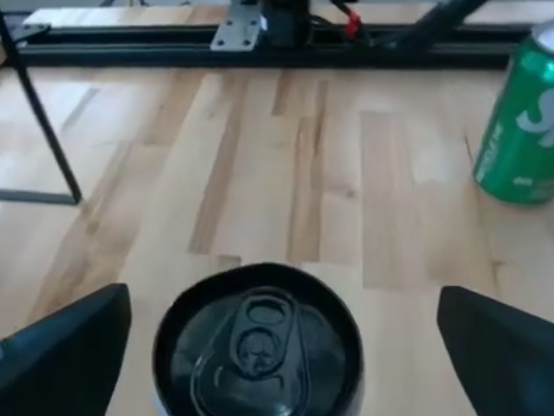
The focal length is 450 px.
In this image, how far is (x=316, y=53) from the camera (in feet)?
1.696

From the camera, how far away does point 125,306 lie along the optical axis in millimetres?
100

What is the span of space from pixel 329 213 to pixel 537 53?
0.562 feet

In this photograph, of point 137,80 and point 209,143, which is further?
point 137,80

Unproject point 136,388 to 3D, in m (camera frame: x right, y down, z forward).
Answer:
(-0.085, 0.108, 0.262)

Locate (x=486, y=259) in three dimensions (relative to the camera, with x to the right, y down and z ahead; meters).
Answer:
(0.147, 0.037, 0.330)

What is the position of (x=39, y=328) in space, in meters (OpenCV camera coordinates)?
(-0.042, 0.021, 0.076)

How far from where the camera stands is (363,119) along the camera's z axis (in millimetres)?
455

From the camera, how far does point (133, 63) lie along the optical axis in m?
0.541

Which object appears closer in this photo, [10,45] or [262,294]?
[262,294]

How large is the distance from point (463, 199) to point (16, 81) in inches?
20.07

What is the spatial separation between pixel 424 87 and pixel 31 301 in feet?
1.388

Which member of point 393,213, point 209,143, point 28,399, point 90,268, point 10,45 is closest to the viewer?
point 28,399

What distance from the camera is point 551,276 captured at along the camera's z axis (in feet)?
1.043

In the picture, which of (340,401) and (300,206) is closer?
(340,401)

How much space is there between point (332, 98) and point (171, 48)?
206 millimetres

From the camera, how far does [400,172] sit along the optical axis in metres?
0.398

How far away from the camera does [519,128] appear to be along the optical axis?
32.1cm

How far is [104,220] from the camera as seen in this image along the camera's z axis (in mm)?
364

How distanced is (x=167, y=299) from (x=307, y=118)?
0.238 m

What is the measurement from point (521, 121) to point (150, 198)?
0.930 feet

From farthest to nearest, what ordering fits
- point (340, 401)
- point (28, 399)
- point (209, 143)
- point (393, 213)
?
1. point (209, 143)
2. point (393, 213)
3. point (340, 401)
4. point (28, 399)

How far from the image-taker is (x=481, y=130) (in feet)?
1.431
